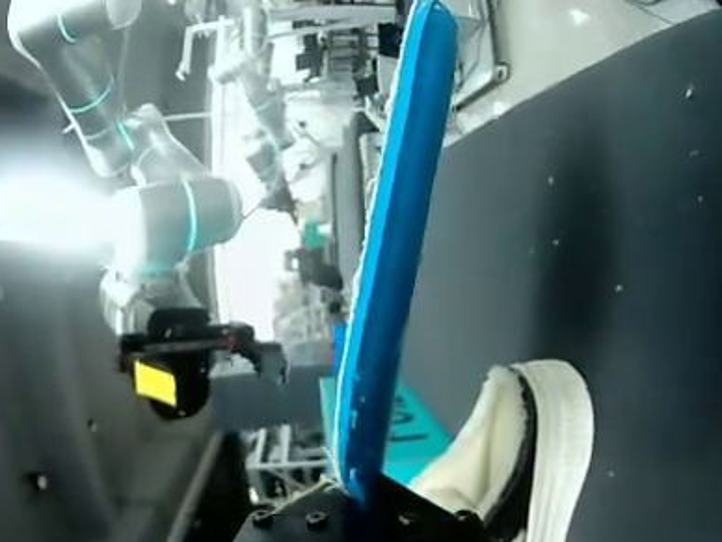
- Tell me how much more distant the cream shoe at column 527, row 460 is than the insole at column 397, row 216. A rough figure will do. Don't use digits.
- Twelve centimetres
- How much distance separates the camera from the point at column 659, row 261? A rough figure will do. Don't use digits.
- Fifteen centimetres
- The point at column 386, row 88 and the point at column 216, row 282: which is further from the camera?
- The point at column 216, row 282
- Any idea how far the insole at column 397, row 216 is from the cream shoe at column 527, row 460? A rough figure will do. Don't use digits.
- Nineteen centimetres
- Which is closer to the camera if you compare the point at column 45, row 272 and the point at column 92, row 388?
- The point at column 45, row 272
